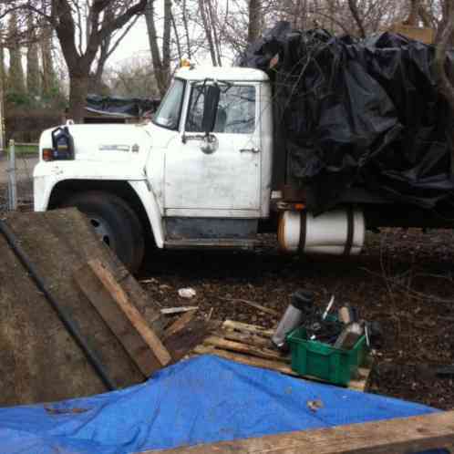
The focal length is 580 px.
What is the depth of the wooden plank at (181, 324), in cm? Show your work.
Opposite edges: (165, 337), (194, 311)
True span ≈ 32.7 cm
Span in the image = √((194 - 165)² + (337 - 311)²) = 39 px
Distance = focal length · true span / span in the image = 580 · 32.7 / 39 = 486.3 cm
